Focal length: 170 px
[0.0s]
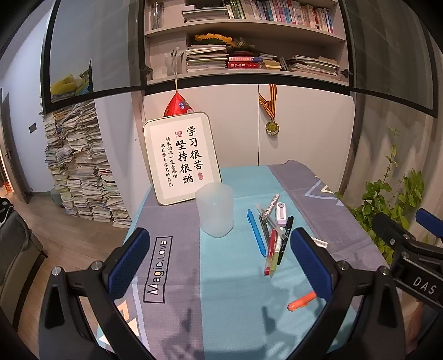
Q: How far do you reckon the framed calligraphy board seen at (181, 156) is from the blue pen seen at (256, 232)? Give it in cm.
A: 27.8
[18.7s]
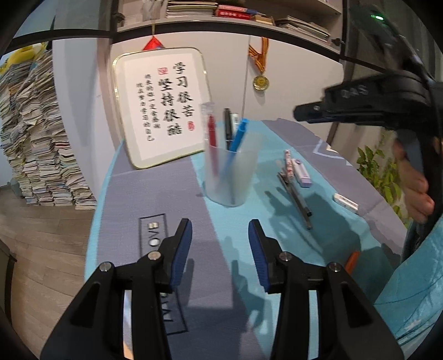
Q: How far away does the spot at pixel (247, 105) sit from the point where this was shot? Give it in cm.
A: 64.4
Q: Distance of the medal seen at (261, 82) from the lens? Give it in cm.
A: 57.0
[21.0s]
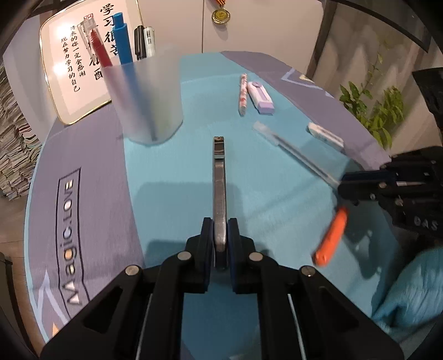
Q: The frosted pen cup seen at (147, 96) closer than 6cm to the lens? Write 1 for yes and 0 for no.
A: 0
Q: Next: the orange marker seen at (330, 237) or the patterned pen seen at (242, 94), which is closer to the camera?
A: orange marker
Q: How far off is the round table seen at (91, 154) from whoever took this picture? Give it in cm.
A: 15.8
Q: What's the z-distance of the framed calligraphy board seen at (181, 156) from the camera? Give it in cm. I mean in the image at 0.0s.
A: 45.6
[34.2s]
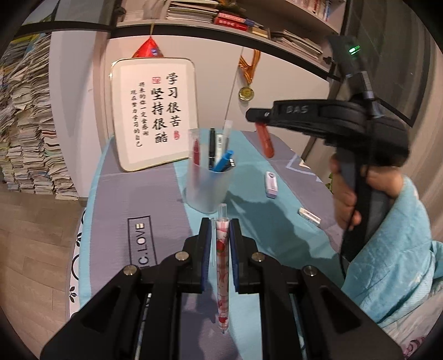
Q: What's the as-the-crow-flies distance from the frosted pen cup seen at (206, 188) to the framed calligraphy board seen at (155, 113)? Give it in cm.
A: 20.1
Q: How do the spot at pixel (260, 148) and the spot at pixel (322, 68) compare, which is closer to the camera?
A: spot at pixel (260, 148)
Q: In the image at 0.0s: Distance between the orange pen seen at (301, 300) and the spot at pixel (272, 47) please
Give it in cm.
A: 108.5
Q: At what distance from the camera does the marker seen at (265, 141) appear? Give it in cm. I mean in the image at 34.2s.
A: 19.2
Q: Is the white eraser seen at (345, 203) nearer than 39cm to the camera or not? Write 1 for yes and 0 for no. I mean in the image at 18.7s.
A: 1
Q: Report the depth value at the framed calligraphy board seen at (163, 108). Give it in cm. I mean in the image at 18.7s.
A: 29.3
